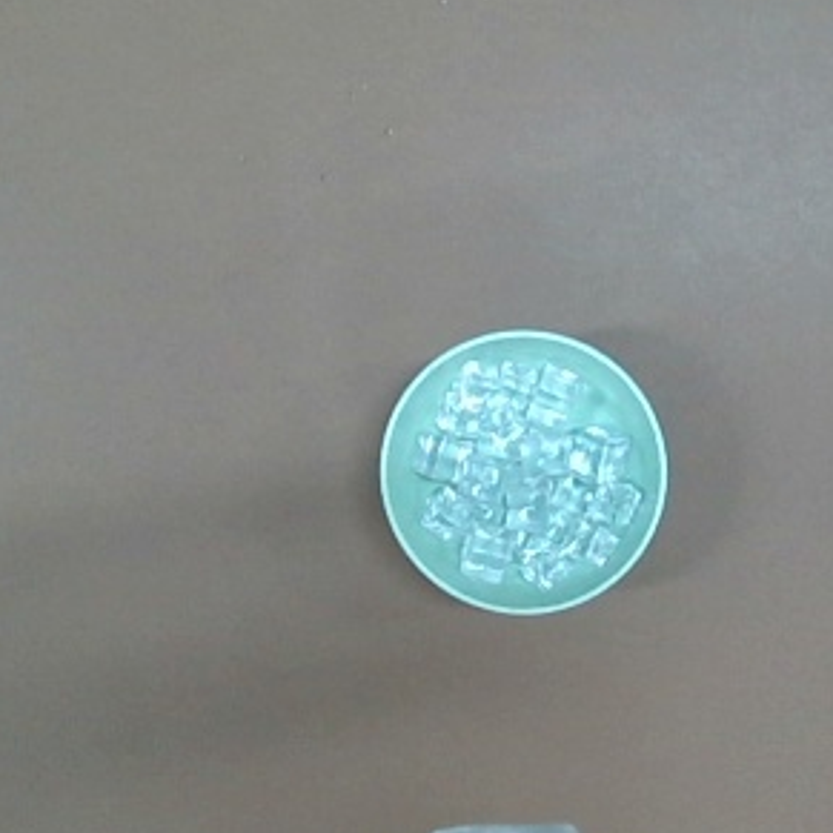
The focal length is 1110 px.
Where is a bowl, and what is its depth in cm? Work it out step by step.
Location: (522, 470)
Edges: (379, 472), (668, 472)
Span in the image = 668 - 379 = 289 px
True span ~ 13.8 cm
Depth = focal length * true span / span in the image = 1110 * 13.8 / 289 = 53.0 cm
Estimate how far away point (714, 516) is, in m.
0.573
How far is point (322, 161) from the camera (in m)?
0.544
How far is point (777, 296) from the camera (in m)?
0.553
